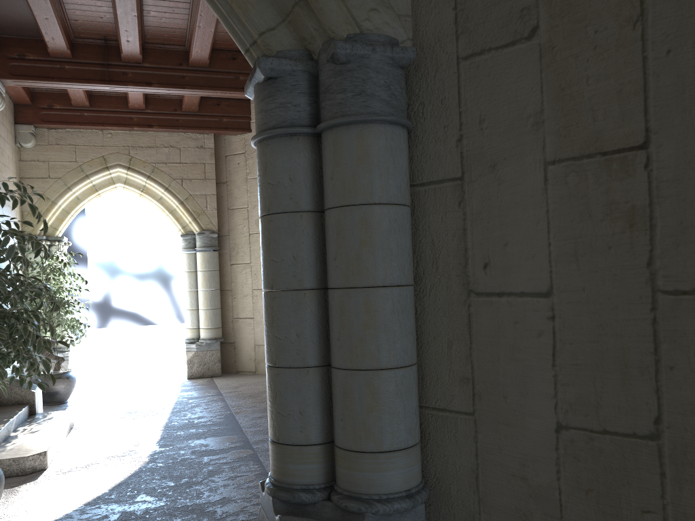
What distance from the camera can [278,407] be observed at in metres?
1.82

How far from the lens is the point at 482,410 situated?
67.2 inches

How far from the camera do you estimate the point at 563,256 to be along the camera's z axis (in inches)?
60.1

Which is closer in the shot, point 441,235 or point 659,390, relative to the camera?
point 659,390

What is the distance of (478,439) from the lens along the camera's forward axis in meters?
1.72

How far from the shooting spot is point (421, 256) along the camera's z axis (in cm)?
184

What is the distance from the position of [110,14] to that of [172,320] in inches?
193

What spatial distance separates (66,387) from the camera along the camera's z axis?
5853mm

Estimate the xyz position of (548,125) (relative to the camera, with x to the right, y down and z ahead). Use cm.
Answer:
(52, -42, 154)

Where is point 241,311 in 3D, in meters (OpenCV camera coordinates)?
(-1.31, 0.28, 7.42)

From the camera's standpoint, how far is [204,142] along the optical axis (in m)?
7.24

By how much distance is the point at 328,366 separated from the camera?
5.95ft

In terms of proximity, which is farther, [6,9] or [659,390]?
[6,9]

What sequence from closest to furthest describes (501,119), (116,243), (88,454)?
(501,119) < (88,454) < (116,243)

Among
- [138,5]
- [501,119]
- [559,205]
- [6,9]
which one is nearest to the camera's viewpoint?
[559,205]

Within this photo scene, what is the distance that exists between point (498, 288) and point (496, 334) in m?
0.13

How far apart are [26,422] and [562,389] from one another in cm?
428

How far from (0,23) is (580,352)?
5368mm

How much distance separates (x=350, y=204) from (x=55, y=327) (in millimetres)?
4786

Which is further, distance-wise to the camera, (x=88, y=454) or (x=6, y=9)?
(x=6, y=9)

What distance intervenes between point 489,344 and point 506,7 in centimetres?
91

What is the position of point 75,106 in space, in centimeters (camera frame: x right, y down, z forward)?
(-302, -202, 668)

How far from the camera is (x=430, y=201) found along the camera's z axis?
1806 millimetres
